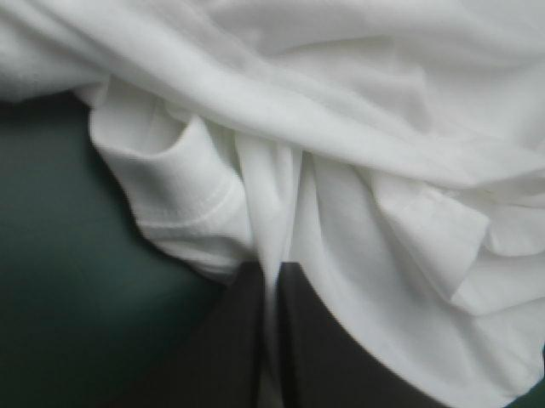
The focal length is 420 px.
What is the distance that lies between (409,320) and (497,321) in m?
0.04

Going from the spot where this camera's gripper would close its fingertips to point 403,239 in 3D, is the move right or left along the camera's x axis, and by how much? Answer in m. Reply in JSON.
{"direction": "right", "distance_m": 0.033}

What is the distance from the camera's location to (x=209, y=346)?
0.08 meters

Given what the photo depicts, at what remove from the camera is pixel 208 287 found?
107mm

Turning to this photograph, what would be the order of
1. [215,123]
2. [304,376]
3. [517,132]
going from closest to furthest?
1. [304,376]
2. [215,123]
3. [517,132]

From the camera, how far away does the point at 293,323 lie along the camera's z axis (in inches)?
3.33

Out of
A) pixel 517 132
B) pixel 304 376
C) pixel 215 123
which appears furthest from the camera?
pixel 517 132

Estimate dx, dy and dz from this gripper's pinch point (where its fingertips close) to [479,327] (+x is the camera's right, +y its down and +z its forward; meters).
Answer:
(0.062, 0.012, 0.008)

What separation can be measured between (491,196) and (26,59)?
0.12 m

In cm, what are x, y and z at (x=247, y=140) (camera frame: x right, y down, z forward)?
(-0.5, -1.0, 9.8)

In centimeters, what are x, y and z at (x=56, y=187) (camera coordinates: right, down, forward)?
(-4.8, 0.1, 9.5)

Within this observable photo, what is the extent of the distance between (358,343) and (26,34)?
0.08 m

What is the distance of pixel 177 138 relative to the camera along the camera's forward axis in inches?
3.76

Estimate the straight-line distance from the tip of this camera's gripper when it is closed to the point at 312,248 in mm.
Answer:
21

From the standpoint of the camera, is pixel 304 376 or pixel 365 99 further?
pixel 365 99

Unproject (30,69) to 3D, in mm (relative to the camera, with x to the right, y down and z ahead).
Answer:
(-45, -21, 80)

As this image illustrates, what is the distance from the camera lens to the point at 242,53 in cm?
9.4

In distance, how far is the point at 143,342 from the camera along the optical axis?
3.98 inches

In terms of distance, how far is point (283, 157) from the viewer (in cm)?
10.1

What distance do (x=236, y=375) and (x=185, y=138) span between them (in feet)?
0.15

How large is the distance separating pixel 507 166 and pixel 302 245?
0.217 feet

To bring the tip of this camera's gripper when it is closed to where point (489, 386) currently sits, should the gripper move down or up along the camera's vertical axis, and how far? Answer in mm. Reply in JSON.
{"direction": "down", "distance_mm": 30}

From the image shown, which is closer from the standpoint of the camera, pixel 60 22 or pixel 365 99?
pixel 60 22

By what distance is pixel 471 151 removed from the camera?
123 millimetres

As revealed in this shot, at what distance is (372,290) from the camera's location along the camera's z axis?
116mm

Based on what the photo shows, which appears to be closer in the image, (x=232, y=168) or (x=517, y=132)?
(x=232, y=168)

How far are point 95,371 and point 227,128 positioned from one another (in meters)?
0.06
